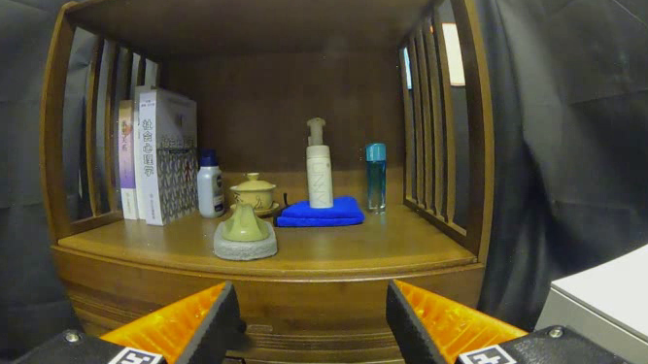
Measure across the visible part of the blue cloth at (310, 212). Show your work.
Real size ≈ 14.2 cm
Opposite edges: (279, 215), (360, 209)
Apparent size = √((360 - 279)² + (215 - 209)²) = 81 px
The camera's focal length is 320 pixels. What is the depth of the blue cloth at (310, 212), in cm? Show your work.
Distance = focal length · real size / apparent size = 320 · 14.2 / 81 = 56.1 cm
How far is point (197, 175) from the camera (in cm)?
60.2
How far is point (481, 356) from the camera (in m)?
0.062
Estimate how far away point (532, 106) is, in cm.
91.8
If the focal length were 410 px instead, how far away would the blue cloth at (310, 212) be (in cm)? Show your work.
Distance = focal length · real size / apparent size = 410 · 14.2 / 81 = 71.9 cm
